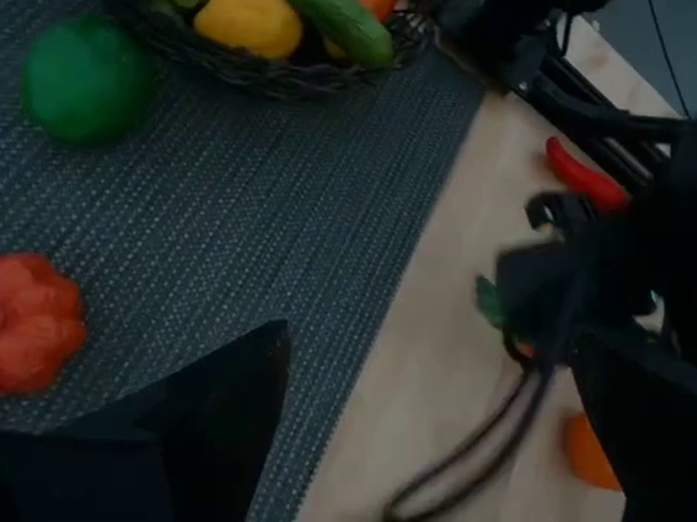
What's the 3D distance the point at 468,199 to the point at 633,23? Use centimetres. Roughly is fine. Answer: 232
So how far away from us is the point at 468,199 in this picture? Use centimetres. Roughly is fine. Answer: 46
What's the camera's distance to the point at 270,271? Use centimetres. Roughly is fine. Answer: 37
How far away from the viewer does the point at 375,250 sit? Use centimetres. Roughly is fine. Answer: 41
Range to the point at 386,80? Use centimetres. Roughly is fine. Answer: 45
